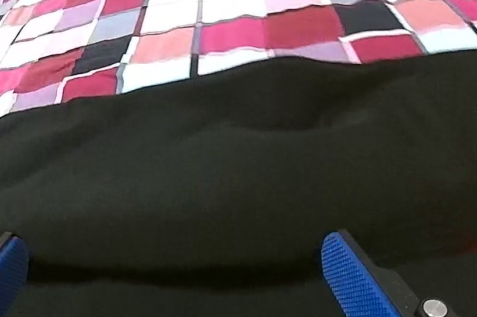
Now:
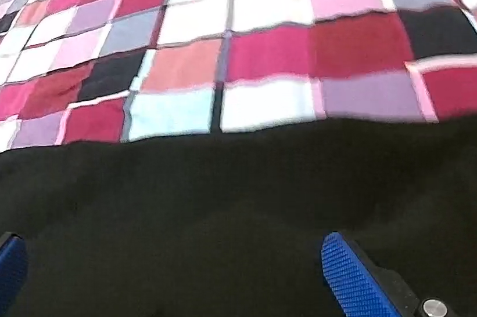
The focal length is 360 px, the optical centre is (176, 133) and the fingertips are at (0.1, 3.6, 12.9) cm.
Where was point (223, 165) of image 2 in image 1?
[203, 96]
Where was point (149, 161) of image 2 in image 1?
[143, 102]
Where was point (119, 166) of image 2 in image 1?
[115, 113]
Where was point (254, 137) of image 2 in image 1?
[226, 75]
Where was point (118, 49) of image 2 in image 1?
[106, 38]
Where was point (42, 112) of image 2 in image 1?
[38, 86]
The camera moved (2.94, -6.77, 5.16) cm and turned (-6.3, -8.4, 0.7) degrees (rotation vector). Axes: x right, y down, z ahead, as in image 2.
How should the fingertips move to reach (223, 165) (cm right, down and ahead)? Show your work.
Same point in image 1: (203, 96)
Lens distortion: small
Corrected for the turn = (203, 96) rotated by (6.3, 8.4, -0.7) degrees = (257, 53)
Parallax in y = 53 - 165 = -112 px
Pixels from centre = 53 - 133 = -80 px
Depth = (focal length · move down - pixels from centre · move ahead) / parallax = (360 · (-6.77) - (-80) · 5.16) / (-112) = (-2437.2 - (-412.8)) / (-112) = -2024.4 / (-112) = 18.1 cm
Right of the camera = (x - centre x) · depth / focal length = (223 - 176) · 18.1 / 360 = 2.4 cm
Down from the camera = (y - centre y) · depth / focal length = (165 - 133) · 18.1 / 360 = 1.6 cm
Offset = (right, down, depth) - fingertips = (2.4, 1.6, 18.1) - (0.1, 3.6, 12.9) = (2.3, -2.0, 5.2) cm
Would closing now pinch that exact spot? no
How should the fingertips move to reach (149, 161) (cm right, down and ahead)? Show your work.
Same point in image 1: (143, 102)
Lens distortion: small
Corrected for the turn = (143, 102) rotated by (6.3, 8.4, -0.7) degrees = (195, 62)
Parallax in y = 62 - 161 = -99 px
Pixels from centre = 62 - 133 = -71 px
Depth = (focal length · move down - pixels from centre · move ahead) / parallax = (360 · (-6.77) - (-71) · 5.16) / (-99) = (-2437.2 - (-366.36)) / (-99) = -2070.84 / (-99) = 20.9 cm
Right of the camera = (x - centre x) · depth / focal length = (149 - 176) · 20.9 / 360 = -1.6 cm
Down from the camera = (y - centre y) · depth / focal length = (161 - 133) · 20.9 / 360 = 1.6 cm
Offset = (right, down, depth) - fingertips = (-1.6, 1.6, 20.9) - (0.1, 3.6, 12.9) = (-1.7, -2.0, 8.0) cm
Would closing now pinch that exact spot? no
